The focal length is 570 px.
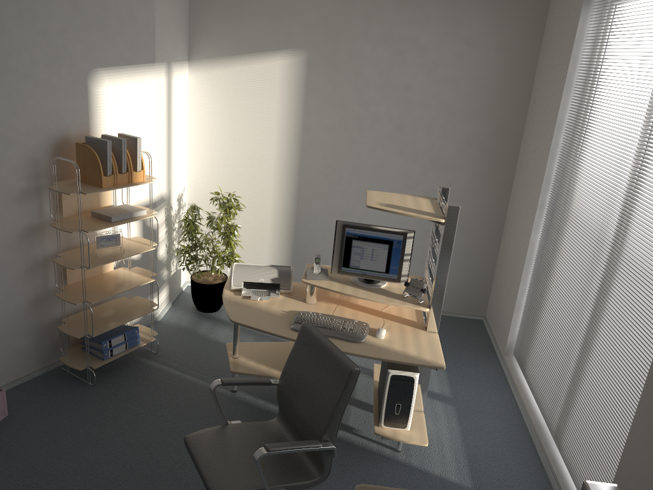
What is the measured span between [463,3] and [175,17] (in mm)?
2353

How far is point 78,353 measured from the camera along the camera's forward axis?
407cm

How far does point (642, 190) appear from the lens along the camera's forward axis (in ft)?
9.58

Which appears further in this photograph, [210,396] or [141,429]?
[210,396]

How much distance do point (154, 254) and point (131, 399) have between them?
1.30 meters

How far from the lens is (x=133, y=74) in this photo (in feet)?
13.4

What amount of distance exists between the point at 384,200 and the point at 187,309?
7.86 feet

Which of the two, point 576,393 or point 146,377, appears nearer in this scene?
point 576,393

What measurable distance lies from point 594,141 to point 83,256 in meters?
3.36

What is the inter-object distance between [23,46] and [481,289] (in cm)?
423

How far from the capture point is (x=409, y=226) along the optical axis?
17.5ft

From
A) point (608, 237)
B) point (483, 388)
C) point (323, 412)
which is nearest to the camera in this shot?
point (323, 412)

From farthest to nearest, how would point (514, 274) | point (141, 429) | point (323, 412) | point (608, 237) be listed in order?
1. point (514, 274)
2. point (141, 429)
3. point (608, 237)
4. point (323, 412)

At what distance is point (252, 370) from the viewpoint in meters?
3.80

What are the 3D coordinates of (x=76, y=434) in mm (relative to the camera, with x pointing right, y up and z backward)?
(-1531, -1161, -3459)

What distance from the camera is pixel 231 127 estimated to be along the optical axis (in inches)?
203

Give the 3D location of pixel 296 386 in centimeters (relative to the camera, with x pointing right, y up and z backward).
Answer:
(-15, -69, -278)

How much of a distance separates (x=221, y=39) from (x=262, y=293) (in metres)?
2.39

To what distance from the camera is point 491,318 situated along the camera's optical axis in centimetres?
534

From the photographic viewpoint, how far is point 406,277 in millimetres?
3743

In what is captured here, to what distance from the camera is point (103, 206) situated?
407 cm

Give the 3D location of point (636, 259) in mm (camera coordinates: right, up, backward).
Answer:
(1597, -77, -2912)

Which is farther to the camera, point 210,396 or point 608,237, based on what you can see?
point 210,396
